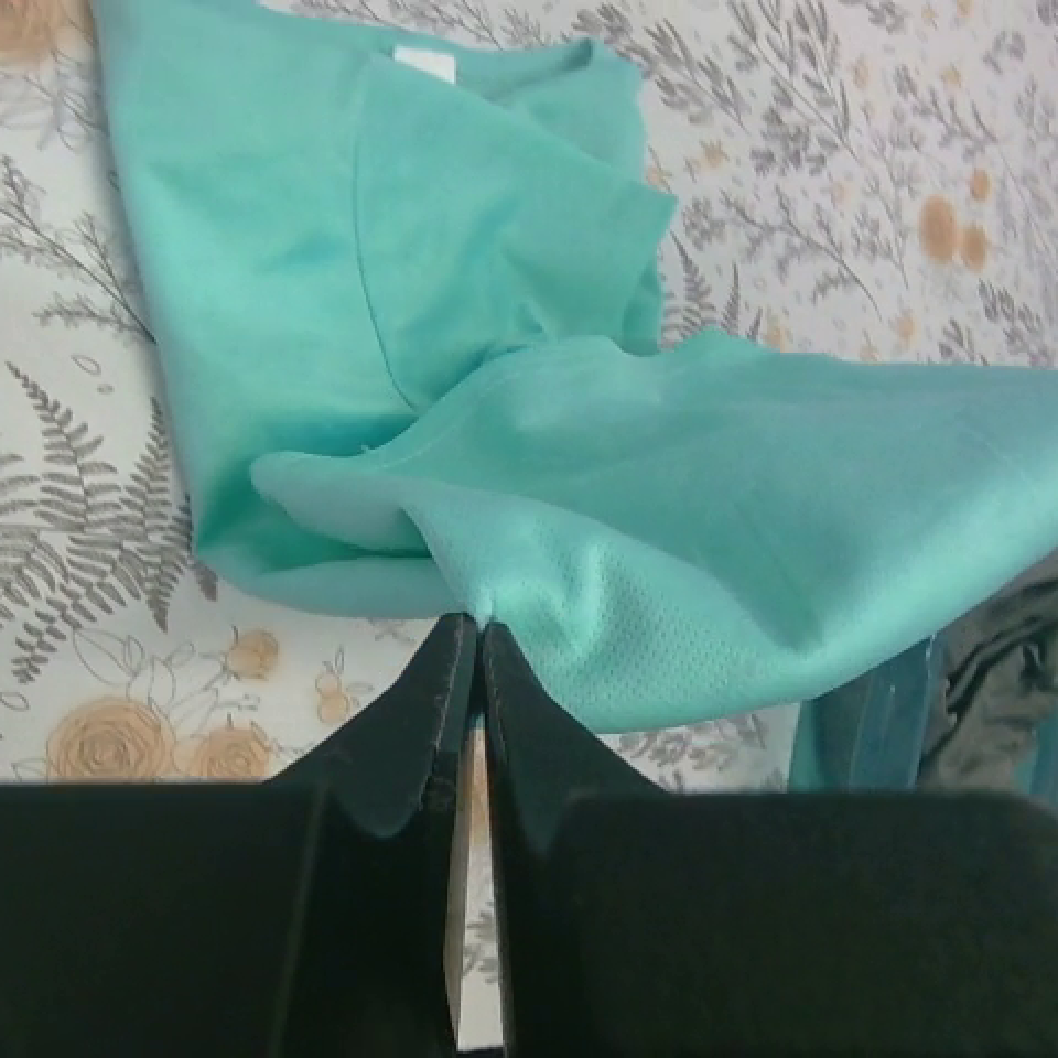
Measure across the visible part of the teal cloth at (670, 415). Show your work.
True span: about 26.7 cm
Opposite edges: (124, 199), (1034, 560)
Span in the image = sqrt((1034 - 124)^2 + (560 - 199)^2) = 979 px
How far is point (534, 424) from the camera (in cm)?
25.6
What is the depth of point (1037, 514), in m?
0.185
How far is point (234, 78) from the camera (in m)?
0.276
